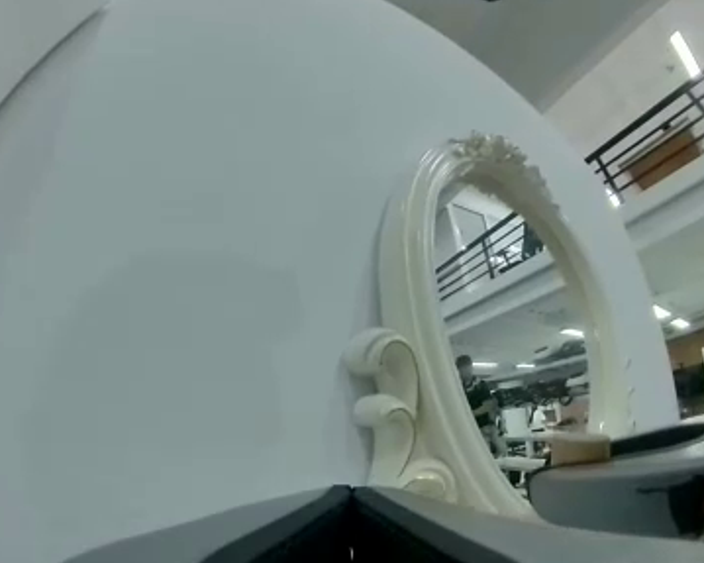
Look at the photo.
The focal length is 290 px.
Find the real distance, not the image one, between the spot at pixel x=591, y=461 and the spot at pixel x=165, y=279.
Around 13.5 inches, point to point.
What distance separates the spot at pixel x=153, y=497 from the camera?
Depth: 6.8 inches.
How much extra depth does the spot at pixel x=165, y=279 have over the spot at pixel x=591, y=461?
My estimate is 6.4 inches.
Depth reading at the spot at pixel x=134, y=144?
Depth: 12.2 inches.
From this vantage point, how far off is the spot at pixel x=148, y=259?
Close to 10.3 inches.
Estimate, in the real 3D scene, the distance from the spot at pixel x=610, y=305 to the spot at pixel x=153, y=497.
32.5 inches
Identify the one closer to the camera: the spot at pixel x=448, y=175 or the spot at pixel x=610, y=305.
The spot at pixel x=448, y=175.
